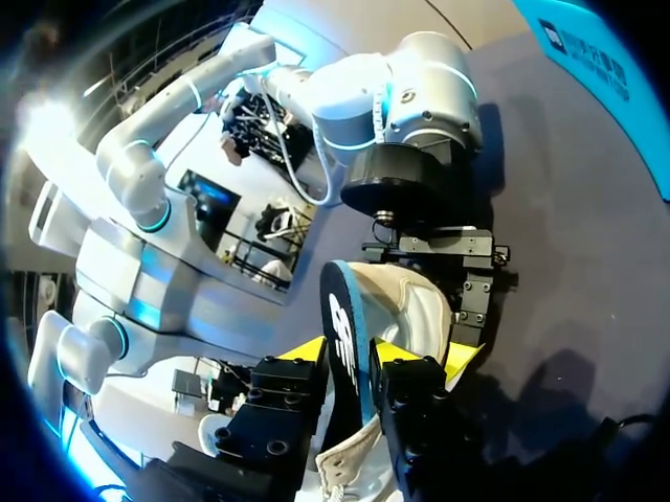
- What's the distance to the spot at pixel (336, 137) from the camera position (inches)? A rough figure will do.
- ~10 inches
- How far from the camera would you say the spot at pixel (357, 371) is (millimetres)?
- ~97 millimetres
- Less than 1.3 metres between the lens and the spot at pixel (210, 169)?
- no
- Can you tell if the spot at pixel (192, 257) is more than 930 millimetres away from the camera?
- no
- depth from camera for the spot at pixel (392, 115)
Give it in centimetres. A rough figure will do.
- ~17 centimetres
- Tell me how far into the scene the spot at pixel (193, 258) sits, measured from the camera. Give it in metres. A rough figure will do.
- ~0.56 metres
